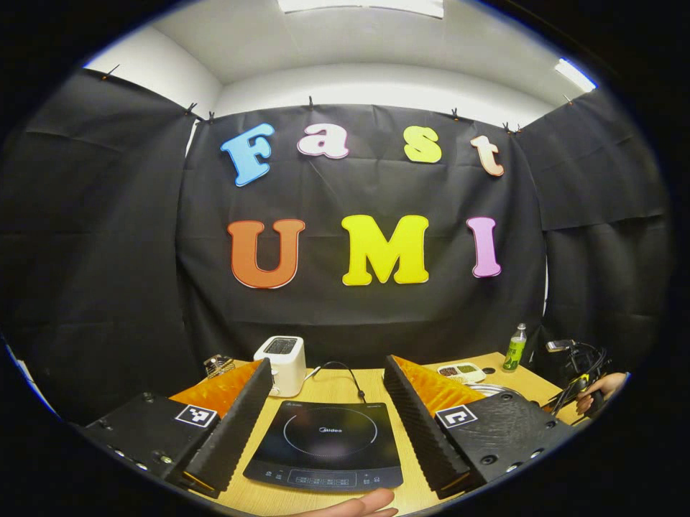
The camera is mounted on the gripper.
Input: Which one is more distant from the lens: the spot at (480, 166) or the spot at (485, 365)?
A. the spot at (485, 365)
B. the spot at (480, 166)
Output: B. the spot at (480, 166)
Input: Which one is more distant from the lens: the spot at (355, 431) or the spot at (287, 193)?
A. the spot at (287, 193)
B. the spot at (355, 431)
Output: A. the spot at (287, 193)
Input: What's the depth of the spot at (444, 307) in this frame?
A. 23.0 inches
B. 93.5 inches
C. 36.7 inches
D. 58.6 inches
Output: C. 36.7 inches
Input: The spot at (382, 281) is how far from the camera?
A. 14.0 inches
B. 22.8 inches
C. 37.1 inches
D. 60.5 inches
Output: C. 37.1 inches
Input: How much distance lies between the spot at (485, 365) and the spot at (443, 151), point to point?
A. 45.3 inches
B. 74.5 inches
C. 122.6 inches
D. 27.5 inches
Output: A. 45.3 inches
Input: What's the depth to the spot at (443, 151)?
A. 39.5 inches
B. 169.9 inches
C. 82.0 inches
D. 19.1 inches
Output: A. 39.5 inches
